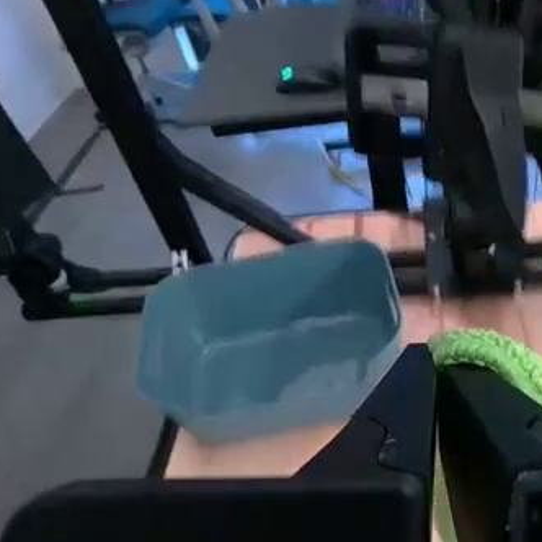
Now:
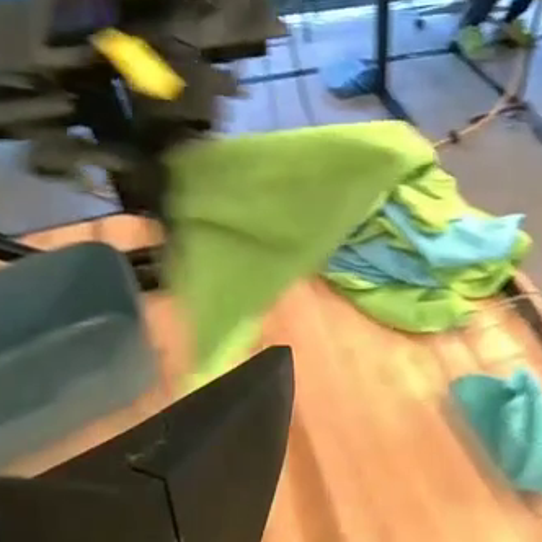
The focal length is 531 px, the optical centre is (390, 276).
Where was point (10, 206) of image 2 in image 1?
[279, 187]
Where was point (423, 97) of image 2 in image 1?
out of view
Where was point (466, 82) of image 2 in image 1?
out of view
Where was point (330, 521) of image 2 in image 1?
out of view
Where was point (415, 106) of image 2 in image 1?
out of view
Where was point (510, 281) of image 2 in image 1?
out of view
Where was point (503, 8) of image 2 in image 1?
out of view
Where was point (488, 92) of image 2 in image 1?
out of view
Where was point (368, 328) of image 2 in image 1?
out of view
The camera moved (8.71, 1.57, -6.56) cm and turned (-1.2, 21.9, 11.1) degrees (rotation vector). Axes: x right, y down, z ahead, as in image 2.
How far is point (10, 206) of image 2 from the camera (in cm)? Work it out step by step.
In image 1: (279, 187)
Lens distortion: small
Corrected for the turn = (279, 187) rotated by (1.2, -21.9, -11.1) degrees = (15, 208)
Shift in x = 15 - 10 = 5 px, too small to triangulate
Estimated depth ≈ 218.4 cm
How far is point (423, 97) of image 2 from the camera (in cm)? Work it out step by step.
In image 1: out of view, so can't triangulate
Estimated depth ≈ 293.3 cm
